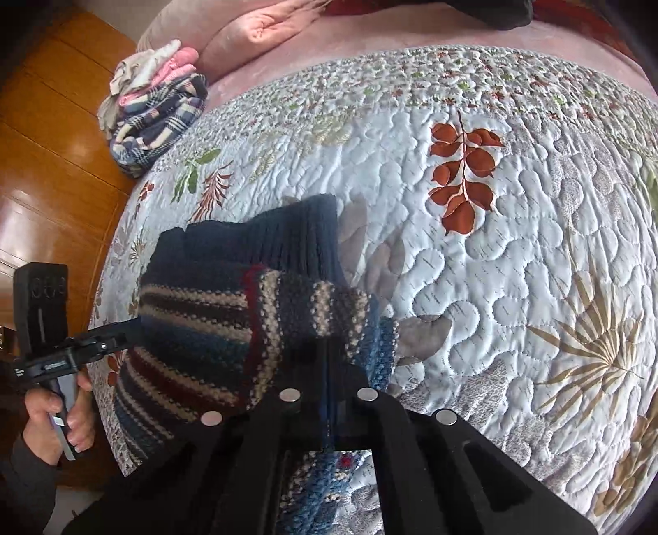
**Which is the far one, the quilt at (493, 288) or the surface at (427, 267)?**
The surface at (427, 267).

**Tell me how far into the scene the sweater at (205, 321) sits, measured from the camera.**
0.135 meters.

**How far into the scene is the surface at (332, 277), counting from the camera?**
0.153 meters.

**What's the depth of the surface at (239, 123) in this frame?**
0.318 meters.

